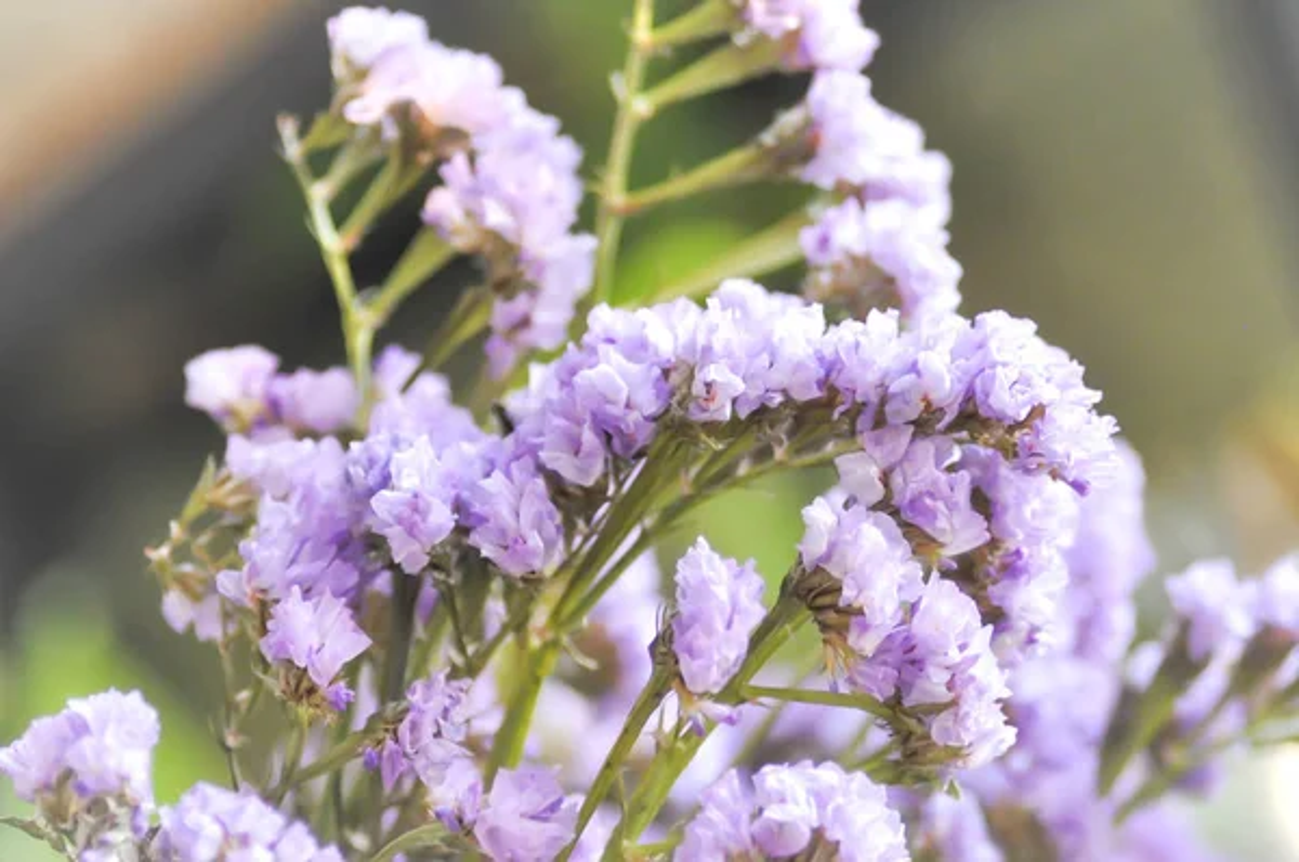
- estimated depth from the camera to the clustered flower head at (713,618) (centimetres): 18.6
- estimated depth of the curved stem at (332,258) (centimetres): 24.4
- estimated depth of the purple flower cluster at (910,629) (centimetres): 18.7
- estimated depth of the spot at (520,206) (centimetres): 22.2
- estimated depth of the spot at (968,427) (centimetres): 18.5
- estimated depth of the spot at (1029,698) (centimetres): 24.7
